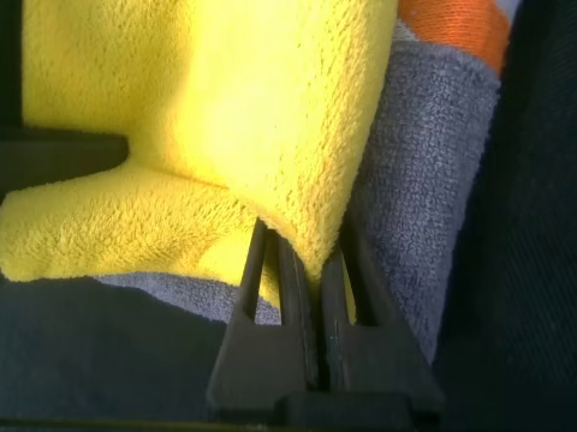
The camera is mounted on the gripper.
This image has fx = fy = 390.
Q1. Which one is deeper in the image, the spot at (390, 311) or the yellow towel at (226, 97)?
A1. the yellow towel at (226, 97)

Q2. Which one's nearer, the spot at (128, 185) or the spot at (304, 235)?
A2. the spot at (304, 235)

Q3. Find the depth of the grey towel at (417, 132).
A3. approximately 11.9 centimetres

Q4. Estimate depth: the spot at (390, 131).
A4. approximately 12.1 centimetres

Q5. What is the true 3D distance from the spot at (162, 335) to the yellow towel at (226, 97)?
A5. approximately 12.2 centimetres

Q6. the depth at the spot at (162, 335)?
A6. approximately 18.8 centimetres

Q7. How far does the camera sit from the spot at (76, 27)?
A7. approximately 13.0 centimetres

